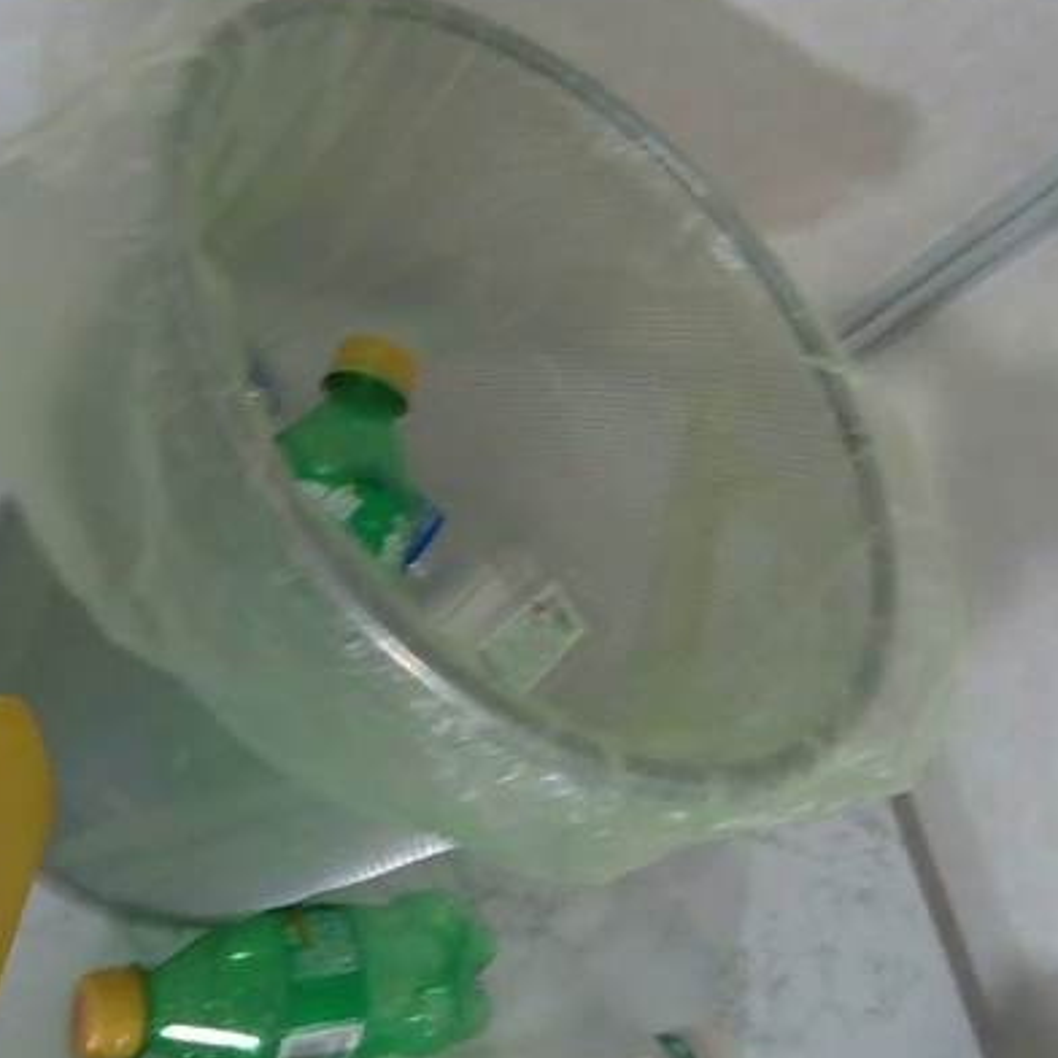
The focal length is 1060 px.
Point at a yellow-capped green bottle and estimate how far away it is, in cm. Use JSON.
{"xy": [295, 989], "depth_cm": 37.5}
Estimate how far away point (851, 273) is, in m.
0.85
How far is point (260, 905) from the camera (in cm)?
37.9
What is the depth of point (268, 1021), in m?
0.37
